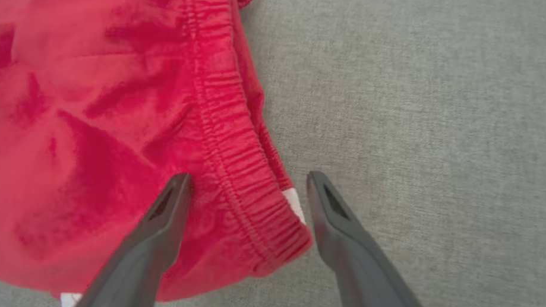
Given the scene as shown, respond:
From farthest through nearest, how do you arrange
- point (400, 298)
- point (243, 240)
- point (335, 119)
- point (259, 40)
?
point (259, 40) → point (335, 119) → point (243, 240) → point (400, 298)

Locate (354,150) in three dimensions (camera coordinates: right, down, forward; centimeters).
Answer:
(4.0, -0.1, 14.5)

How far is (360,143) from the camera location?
146 mm

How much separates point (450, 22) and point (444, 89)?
0.144 feet

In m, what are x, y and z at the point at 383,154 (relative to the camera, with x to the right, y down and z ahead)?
(0.053, 0.000, 0.143)

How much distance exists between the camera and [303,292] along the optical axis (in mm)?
128

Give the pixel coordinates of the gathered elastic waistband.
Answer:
(216, 108)

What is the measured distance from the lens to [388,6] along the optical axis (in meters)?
0.177

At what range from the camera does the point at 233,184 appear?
10.3 centimetres

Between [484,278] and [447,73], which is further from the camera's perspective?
[447,73]

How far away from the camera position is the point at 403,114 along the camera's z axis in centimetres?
14.9

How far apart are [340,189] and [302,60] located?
0.076 m

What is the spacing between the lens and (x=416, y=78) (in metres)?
0.156

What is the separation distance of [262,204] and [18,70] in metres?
0.106

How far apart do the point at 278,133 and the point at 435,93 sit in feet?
0.265

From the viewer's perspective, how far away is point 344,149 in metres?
0.146

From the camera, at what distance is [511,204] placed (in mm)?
130

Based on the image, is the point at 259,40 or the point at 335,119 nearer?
the point at 335,119
